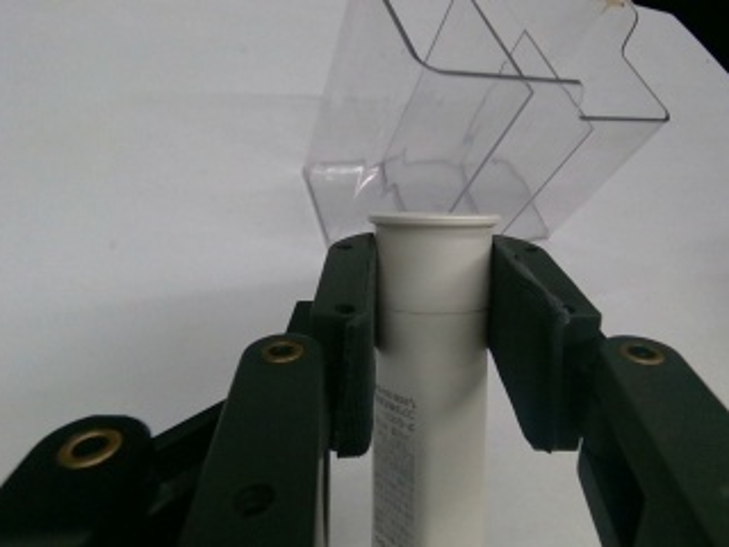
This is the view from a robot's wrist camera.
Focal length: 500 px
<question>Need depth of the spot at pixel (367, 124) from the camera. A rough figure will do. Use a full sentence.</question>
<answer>The image puts the spot at pixel (367, 124) at a depth of 17 centimeters.</answer>
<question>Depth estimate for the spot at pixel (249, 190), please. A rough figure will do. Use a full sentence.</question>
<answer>From the lens, the spot at pixel (249, 190) is about 22 centimeters away.</answer>
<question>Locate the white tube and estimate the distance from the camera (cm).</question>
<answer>(431, 340), 10 centimeters</answer>
